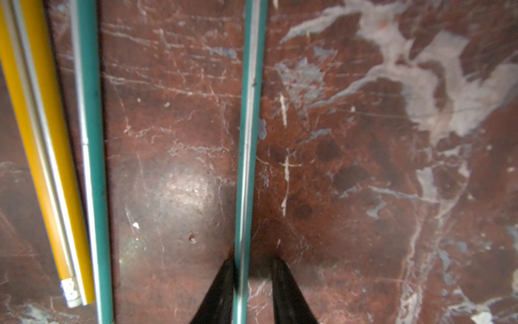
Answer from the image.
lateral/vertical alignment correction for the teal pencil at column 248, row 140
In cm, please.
0.3 cm left; 6.1 cm up
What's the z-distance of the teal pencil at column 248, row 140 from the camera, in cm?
around 7.7 cm
